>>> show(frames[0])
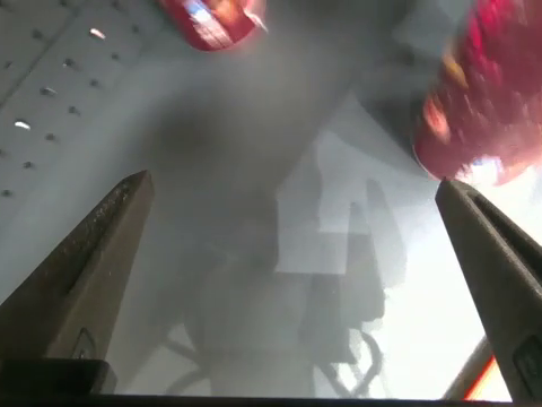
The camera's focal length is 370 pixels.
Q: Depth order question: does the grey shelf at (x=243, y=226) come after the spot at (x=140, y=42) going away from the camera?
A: no
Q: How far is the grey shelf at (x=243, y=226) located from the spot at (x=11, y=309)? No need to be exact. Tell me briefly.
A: Around 16 centimetres, point to point.
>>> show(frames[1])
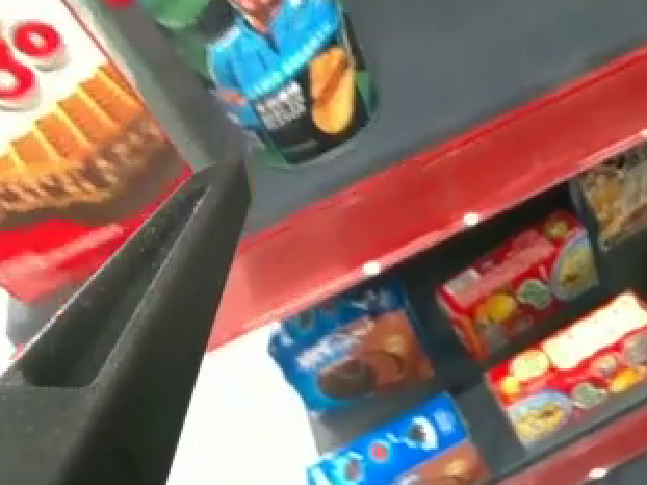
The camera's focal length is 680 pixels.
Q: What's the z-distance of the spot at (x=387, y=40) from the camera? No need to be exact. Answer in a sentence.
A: I'd estimate 35 centimetres.
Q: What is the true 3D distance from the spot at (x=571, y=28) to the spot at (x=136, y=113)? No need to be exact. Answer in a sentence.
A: They're about 20 centimetres apart.
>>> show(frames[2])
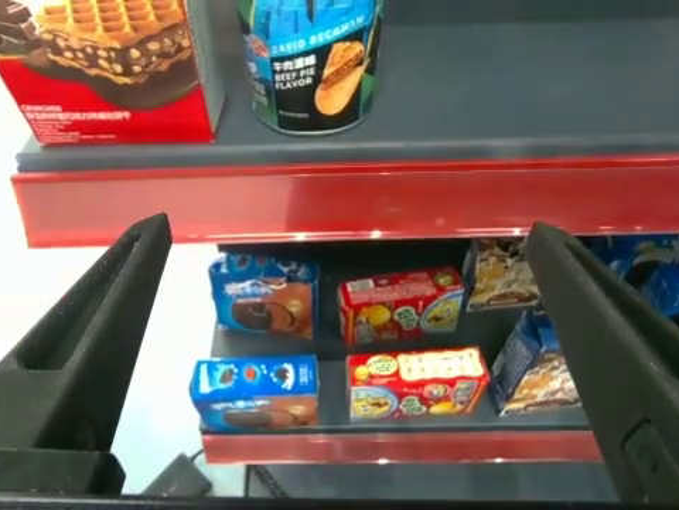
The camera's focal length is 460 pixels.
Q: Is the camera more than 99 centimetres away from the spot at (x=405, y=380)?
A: no
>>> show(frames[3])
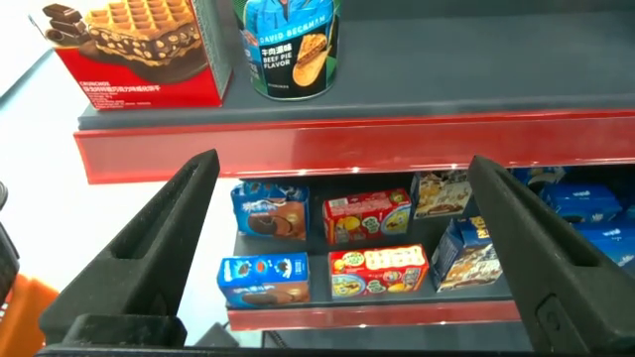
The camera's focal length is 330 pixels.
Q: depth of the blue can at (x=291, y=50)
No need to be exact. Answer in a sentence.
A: The depth is 21 centimetres.
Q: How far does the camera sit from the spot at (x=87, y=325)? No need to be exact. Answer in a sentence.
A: It's roughly 6 centimetres from the lens.
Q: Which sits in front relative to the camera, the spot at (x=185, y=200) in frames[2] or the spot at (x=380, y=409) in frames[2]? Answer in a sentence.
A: The spot at (x=185, y=200) in frames[2] is nearer the lens.
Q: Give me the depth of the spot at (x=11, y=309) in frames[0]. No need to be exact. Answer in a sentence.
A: That's 7 centimetres.
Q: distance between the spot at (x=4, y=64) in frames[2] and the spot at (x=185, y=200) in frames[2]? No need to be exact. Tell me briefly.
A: Estimated: 10 centimetres.
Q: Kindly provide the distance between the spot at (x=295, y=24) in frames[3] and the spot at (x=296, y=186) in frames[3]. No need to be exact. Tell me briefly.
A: 40 centimetres or so.
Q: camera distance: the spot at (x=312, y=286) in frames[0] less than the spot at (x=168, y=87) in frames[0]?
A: yes
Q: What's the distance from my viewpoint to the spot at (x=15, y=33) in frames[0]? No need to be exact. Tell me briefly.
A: 21 centimetres.
